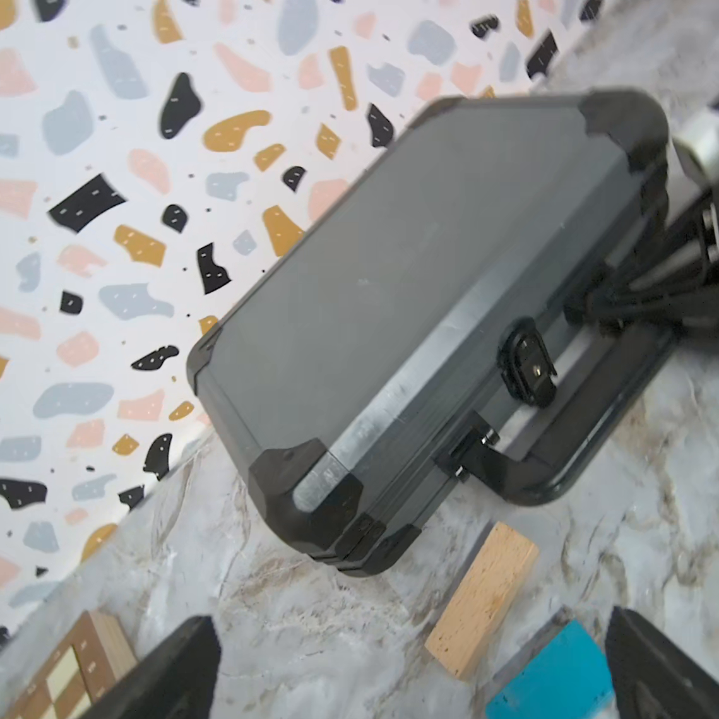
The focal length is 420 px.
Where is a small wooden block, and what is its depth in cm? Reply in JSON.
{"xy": [501, 566], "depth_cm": 23.0}
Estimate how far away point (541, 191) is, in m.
0.244
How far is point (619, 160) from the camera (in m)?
0.236
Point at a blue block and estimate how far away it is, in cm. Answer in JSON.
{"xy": [543, 708], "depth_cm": 19.1}
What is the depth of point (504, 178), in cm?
26.8
